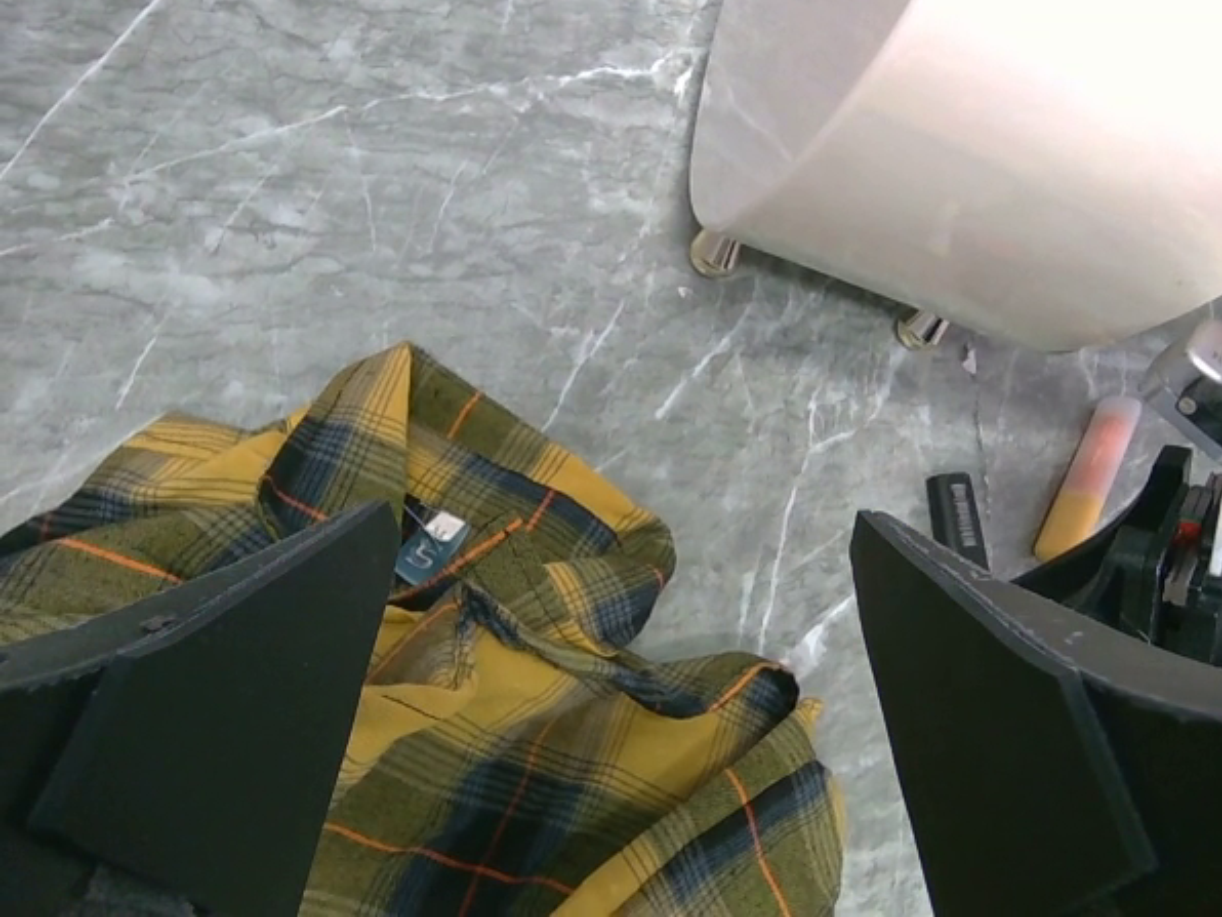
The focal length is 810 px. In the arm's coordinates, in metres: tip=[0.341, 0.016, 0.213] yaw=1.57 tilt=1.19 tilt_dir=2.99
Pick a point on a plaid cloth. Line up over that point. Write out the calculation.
Plaid cloth: at (536, 768)
Spot straight below the gripper: (499, 581)
Offset right in the picture: about 0.029 m
Offset up in the picture: about -0.064 m
Picture right, in the arm's axes = (cos(yaw), sin(yaw)) = (cos(1.57), sin(1.57)) = (0.001, 1.000)
Picture up, in the arm's axes = (-sin(yaw), cos(yaw)) = (-1.000, 0.001)
Move = offset right * picture right + offset up * picture up = 0.029 * (0.001, 1.000) + (-0.064) * (-1.000, 0.001) = (0.064, 0.029) m
New position = tip + move = (0.341, 0.016) + (0.064, 0.029) = (0.405, 0.045) m
Distance to move = sqrt(0.064^2 + 0.029^2) = 0.070 m
Lined up to begin with (within 0.02 m)? 0.070 >= 0.02, so no
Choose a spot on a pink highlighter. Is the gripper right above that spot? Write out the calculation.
Pink highlighter: at (1077, 505)
Spot straight below the gripper: (499, 581)
Offset right in the picture: about 0.324 m
Offset up in the picture: about 0.061 m
Picture right, in the arm's axes = (cos(yaw), sin(yaw)) = (cos(1.57), sin(1.57)) = (0.001, 1.000)
Picture up, in the arm's axes = (-sin(yaw), cos(yaw)) = (-1.000, 0.001)
Move = offset right * picture right + offset up * picture up = 0.324 * (0.001, 1.000) + 0.061 * (-1.000, 0.001) = (-0.061, 0.324) m
New position = tip + move = (0.341, 0.016) + (-0.061, 0.324) = (0.280, 0.340) m
Distance to move = sqrt((-0.061)^2 + 0.324^2) = 0.330 m
Lined up (within 0.02 m)? 0.330 >= 0.02, so no
